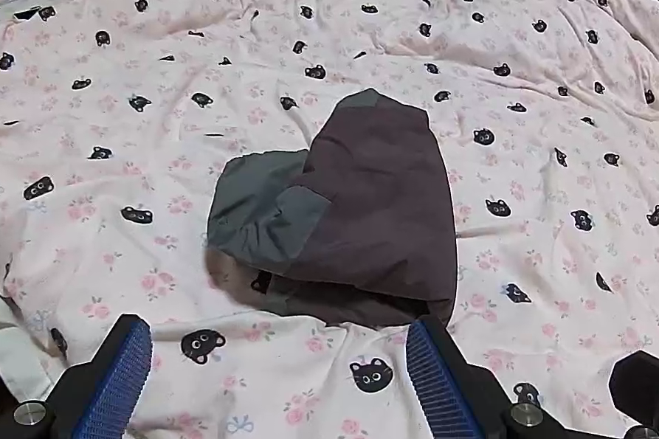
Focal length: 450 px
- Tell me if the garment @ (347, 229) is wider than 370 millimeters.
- no
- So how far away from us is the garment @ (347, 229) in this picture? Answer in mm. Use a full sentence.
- From the lens, the garment @ (347, 229) is about 318 millimeters away.
